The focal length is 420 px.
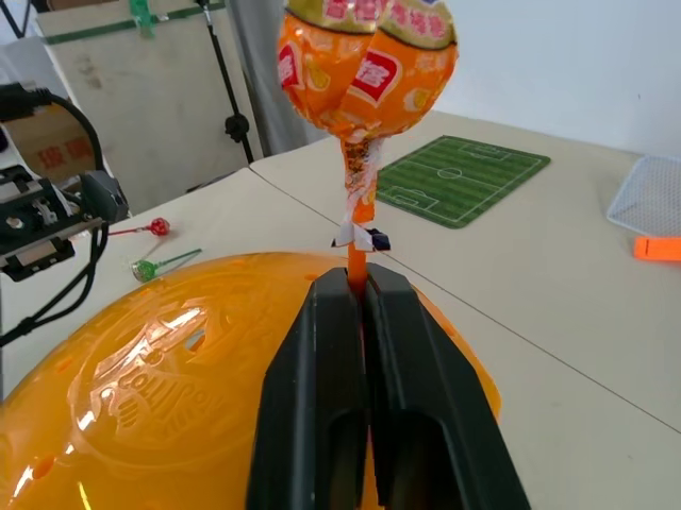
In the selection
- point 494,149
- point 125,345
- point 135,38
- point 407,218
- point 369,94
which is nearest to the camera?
point 369,94

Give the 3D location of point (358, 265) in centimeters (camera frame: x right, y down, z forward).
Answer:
(0.5, 0.2, 9.1)

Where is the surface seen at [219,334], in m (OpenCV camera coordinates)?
(-0.032, 0.022, 0.118)

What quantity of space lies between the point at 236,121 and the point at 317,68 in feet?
3.369

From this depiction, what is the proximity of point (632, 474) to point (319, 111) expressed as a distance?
0.982 ft

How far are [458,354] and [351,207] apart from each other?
0.043m

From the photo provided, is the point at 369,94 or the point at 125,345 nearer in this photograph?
the point at 369,94

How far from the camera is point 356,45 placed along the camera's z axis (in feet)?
0.279

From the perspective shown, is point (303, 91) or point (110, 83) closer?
point (303, 91)

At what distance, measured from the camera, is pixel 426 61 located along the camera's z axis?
8.7 centimetres

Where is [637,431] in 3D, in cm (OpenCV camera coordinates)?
(20.1, 11.7, 27.7)

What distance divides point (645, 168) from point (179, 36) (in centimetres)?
92.1

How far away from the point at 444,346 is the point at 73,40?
1064 mm

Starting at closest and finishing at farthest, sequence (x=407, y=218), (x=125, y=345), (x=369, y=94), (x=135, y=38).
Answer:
1. (x=369, y=94)
2. (x=125, y=345)
3. (x=407, y=218)
4. (x=135, y=38)

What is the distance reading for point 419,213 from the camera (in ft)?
1.768

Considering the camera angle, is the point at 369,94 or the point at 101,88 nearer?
the point at 369,94

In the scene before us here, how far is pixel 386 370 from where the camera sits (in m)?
0.064

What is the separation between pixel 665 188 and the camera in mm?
453

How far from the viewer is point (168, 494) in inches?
3.55

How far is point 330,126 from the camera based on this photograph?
0.315 feet

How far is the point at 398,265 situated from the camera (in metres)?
0.462

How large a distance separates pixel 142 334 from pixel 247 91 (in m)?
1.040

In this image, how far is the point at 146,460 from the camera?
94 mm
